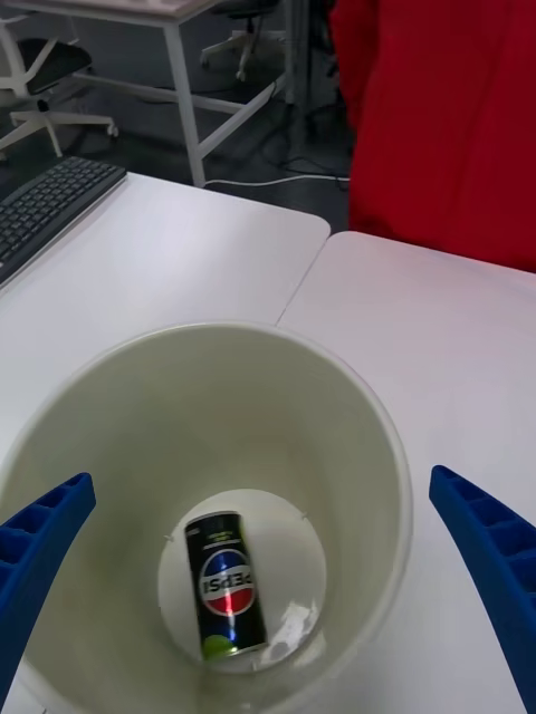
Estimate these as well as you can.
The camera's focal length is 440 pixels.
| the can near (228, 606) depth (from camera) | 33.6 centimeters. |
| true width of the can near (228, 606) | 4.9 centimeters. |
